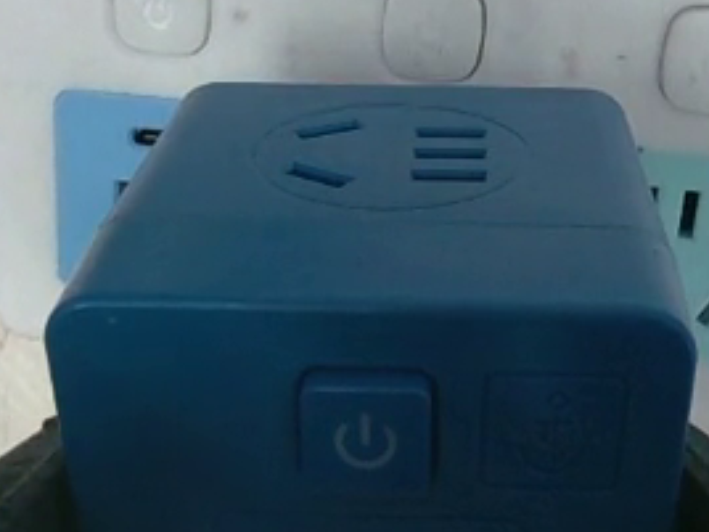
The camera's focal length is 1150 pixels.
Q: Say which is more distant from the camera: the point at (6,395) or the point at (384,41). Return JSON.
A: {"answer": "point at (6,395)"}
Q: Say which is more distant from the camera: the point at (170,162) or the point at (35,48). Return JSON.
A: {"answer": "point at (35,48)"}
Q: Say which is more distant from the camera: the point at (152,43) or the point at (88,464). Return JSON.
A: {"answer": "point at (152,43)"}
Q: What's the distance from my viewpoint to the point at (244,522), in centimetres? Return JSON.
A: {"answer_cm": 11}
